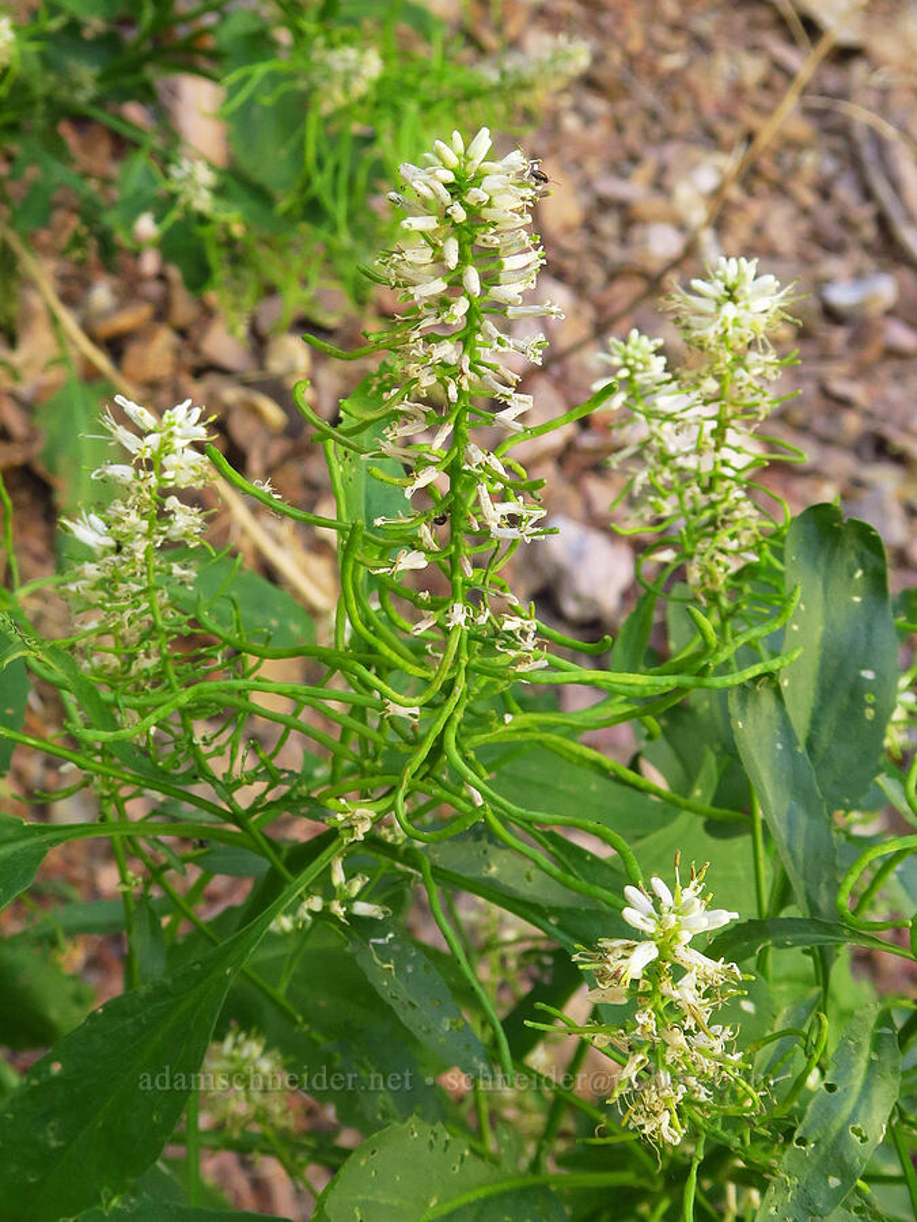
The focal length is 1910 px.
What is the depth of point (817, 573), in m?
0.41
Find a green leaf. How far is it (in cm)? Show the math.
Location: (840, 649)
Edges: (832, 505), (848, 807)
Span in pixels = √((848 - 832)² + (807 - 505)²) = 302 px
True span ≈ 6.5 cm
Depth = focal length · true span / span in pixels = 1910 · 6.5 / 302 = 41.1 cm
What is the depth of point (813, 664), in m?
0.41
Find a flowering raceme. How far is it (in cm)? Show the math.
Location: (461, 380)
Edges: (457, 132), (461, 625)
Span in pixels = √((461 - 457)² + (625 - 132)²) = 493 px
True span ≈ 8.7 cm
Depth = focal length · true span / span in pixels = 1910 · 8.7 / 493 = 33.7 cm
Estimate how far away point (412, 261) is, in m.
0.33
